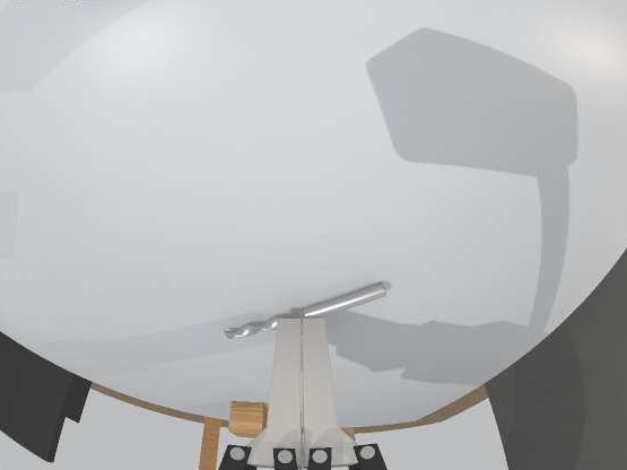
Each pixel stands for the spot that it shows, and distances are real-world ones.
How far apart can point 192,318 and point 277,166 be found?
0.305ft

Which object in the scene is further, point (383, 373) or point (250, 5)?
point (383, 373)

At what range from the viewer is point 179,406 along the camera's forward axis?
0.243 metres

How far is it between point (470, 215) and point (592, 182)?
86mm

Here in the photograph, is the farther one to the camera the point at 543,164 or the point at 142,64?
the point at 543,164

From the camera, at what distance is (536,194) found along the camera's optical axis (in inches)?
3.39

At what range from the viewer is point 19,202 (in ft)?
0.234

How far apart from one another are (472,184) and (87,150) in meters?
0.135

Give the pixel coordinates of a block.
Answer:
(247, 418)

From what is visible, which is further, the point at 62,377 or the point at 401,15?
the point at 62,377

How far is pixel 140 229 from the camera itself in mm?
87

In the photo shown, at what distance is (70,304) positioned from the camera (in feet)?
0.390

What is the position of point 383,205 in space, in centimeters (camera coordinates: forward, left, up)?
(8.6, -2.3, 1.0)

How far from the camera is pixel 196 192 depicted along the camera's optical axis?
7.9cm

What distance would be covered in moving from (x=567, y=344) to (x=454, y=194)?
49.7 centimetres

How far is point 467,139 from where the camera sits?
0.072 meters

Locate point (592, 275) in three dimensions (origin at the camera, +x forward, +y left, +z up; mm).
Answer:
(136, -236, -34)

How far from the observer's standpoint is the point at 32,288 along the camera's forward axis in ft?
0.363
